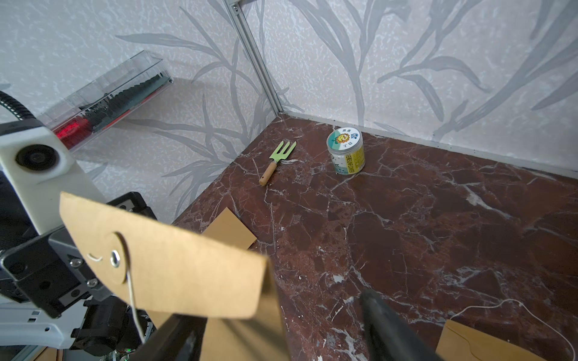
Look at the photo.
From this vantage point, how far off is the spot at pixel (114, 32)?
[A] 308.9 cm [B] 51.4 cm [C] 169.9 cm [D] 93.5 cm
B
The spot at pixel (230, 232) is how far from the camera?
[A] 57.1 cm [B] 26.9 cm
A
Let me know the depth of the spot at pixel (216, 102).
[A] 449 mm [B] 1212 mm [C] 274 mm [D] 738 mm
D
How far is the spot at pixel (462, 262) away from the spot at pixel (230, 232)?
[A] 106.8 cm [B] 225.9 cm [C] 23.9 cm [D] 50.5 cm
D
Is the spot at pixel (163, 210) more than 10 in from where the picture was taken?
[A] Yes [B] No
A
